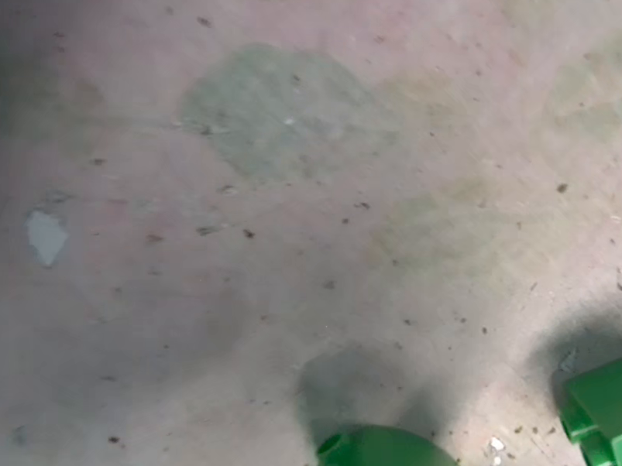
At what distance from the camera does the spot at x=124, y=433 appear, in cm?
about 15.2 cm
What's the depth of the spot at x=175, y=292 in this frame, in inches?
about 5.7 in
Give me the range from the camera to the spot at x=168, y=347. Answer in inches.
about 5.8 in
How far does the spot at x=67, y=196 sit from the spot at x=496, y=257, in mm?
about 108 mm
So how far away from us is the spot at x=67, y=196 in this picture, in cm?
about 14.6 cm
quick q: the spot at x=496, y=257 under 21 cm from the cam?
yes
